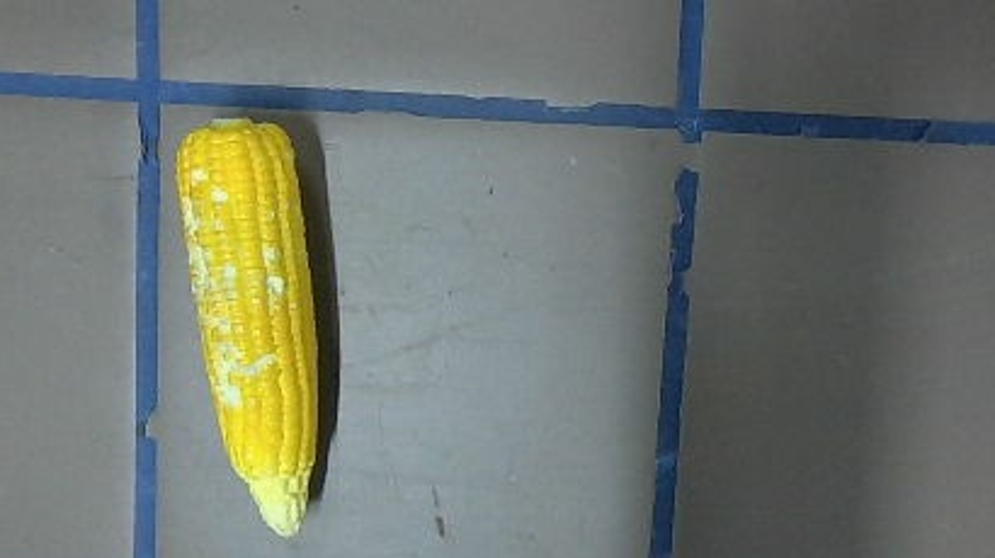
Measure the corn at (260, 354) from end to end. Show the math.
Physical size ≈ 18.1 cm
Endpoints: (228, 119), (286, 534)
Apparent size = √((286 - 228)² + (534 - 119)²) = 419 px
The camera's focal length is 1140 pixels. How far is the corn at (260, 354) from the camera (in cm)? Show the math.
Depth = focal length × physical size / apparent size = 1140 × 18.1 / 419 = 49.2 cm
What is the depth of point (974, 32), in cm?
47.7
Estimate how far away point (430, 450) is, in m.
0.514
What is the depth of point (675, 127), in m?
0.487
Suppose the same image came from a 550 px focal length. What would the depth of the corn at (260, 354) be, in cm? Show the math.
Depth = focal length × physical size / apparent size = 550 × 18.1 / 419 = 23.8 cm
